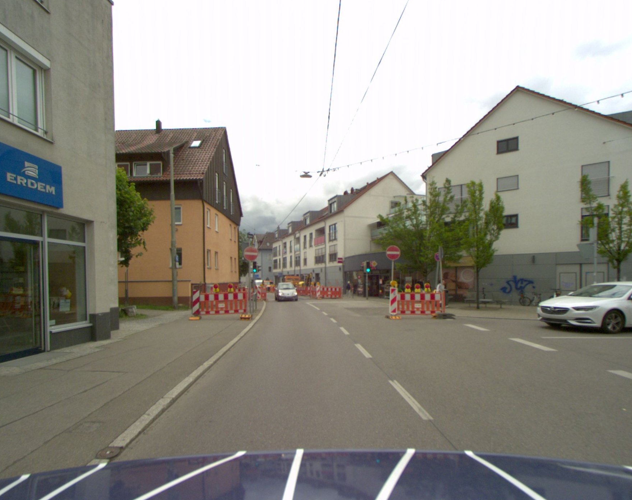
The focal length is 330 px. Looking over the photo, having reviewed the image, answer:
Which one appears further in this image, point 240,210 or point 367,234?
point 367,234

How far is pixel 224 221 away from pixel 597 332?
74.0 feet

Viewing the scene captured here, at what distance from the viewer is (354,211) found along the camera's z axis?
42066mm

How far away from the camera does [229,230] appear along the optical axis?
2694 centimetres

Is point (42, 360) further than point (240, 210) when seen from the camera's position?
No

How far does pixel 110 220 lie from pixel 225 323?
5360mm

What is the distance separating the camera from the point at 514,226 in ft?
87.9

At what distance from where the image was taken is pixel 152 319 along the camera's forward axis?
13.7 metres

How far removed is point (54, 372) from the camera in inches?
217

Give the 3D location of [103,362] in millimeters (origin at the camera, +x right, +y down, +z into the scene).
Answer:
(-4340, 2279, 6276)

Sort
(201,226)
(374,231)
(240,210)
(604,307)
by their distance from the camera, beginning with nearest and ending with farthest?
(604,307) → (201,226) → (240,210) → (374,231)

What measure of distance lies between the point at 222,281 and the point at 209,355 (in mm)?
17871

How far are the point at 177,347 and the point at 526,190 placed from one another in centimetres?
2557

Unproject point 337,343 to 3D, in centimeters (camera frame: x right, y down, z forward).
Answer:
(57, 254, 880)

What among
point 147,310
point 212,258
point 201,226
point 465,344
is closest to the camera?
point 465,344

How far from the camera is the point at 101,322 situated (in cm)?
788

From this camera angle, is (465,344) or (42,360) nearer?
(42,360)

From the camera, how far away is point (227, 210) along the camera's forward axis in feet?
87.0

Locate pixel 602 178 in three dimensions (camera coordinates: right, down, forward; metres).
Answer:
(18.14, -4.43, 22.46)

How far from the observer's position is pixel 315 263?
2005 inches

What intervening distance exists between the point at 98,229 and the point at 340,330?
761 cm

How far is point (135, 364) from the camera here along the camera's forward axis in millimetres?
6222

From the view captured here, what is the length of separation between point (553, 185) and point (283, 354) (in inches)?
959
